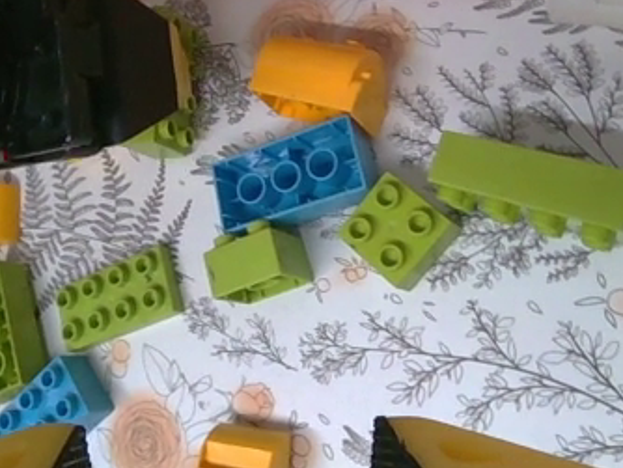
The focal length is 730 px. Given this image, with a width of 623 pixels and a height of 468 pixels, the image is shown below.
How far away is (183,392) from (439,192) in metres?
0.144

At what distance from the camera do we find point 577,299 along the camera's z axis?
267 mm

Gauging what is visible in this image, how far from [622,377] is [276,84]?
0.526ft

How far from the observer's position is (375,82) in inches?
11.26

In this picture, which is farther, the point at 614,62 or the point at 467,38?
the point at 467,38

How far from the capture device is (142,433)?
0.328 m

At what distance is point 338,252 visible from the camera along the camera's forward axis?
11.97 inches

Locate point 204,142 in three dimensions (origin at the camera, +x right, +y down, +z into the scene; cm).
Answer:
(-5.1, -4.3, 33.8)

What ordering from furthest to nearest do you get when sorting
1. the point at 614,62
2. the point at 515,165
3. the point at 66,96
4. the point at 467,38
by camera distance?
1. the point at 467,38
2. the point at 614,62
3. the point at 515,165
4. the point at 66,96

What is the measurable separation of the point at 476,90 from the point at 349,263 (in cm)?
8.5

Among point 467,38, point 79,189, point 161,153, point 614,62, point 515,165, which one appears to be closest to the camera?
point 515,165

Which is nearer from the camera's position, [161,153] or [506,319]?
[506,319]

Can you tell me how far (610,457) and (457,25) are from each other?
167mm

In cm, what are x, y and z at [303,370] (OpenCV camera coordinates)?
(-0.4, 5.5, 30.3)

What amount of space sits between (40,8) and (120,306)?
15.1cm

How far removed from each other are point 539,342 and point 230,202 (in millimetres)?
129

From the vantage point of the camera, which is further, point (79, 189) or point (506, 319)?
point (79, 189)

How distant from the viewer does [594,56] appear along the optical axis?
276 millimetres

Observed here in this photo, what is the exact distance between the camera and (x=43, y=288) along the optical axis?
0.363 m

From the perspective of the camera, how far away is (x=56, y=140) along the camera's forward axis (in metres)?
0.225

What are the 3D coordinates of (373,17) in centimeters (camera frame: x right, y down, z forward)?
(2.7, -9.3, 31.3)

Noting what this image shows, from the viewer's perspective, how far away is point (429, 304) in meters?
0.287

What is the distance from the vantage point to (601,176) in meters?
0.240
